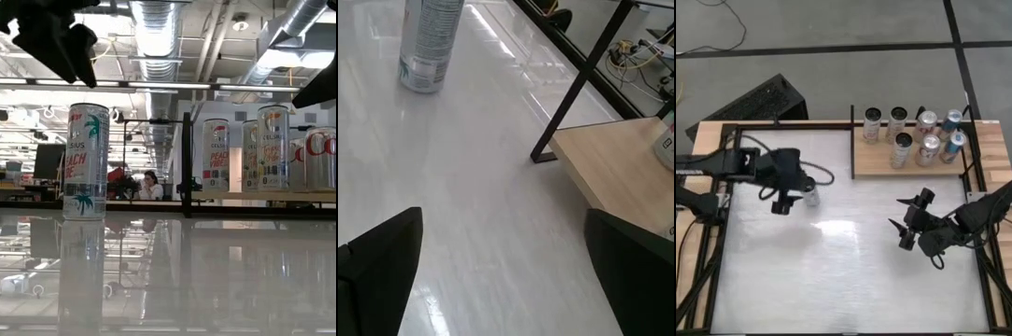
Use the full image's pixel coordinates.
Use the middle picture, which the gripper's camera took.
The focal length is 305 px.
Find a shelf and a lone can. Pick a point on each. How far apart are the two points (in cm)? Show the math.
Shelf: pixel (614, 172), depth ≈ 31.1 cm
Lone can: pixel (427, 41), depth ≈ 32.6 cm
Gap across the image ≈ 24.0 cm
Depth gap = 32.6 − 31.1 = 1.5 cm
Distance = √(gap across the image² + depth gap²) = √(24.0² + 1.5²) = 24.0 cm
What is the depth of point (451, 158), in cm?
32.3
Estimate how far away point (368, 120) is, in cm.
32.3
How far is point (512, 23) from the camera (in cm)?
59.9
